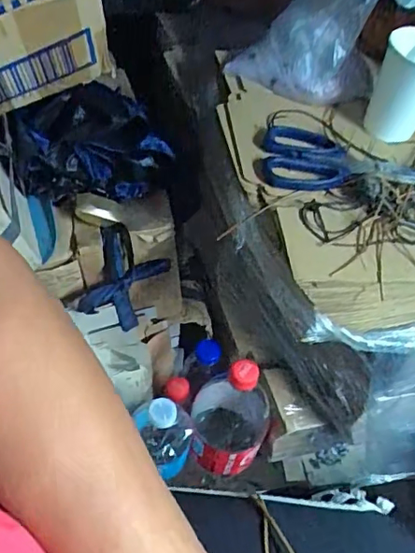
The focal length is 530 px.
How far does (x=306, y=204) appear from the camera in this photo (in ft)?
1.562

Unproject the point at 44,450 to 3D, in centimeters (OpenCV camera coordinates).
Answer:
(-7.3, 7.8, 22.5)

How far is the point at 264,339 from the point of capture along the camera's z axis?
0.655 meters

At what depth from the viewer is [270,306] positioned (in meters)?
0.595

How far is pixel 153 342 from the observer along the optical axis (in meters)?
0.665

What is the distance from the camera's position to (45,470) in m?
0.225

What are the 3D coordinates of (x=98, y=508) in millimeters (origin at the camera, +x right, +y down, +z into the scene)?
(-49, 105, 228)

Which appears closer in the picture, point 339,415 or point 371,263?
point 371,263

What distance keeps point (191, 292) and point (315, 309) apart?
10.93 inches

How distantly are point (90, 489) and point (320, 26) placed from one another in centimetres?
49.7

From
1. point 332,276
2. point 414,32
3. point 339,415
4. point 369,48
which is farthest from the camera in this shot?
point 369,48

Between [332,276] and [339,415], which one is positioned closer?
[332,276]

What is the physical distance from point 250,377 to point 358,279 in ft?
0.560

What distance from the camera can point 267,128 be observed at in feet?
1.766

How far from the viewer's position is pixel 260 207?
48.6 centimetres

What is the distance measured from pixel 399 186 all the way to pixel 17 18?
13.62 inches

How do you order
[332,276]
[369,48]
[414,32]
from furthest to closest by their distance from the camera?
[369,48] > [414,32] > [332,276]

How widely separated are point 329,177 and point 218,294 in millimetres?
230

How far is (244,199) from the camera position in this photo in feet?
1.605

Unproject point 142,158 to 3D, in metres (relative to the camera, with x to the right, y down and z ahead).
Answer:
(-0.070, -0.125, 0.568)

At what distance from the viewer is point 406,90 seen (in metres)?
0.511

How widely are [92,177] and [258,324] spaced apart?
0.868 feet

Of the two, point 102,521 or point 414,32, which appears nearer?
point 102,521
